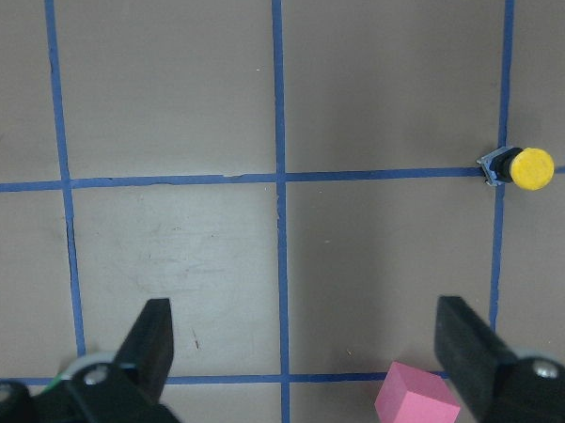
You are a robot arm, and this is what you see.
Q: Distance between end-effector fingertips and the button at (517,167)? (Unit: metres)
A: Around 0.331 meters, I'd say.
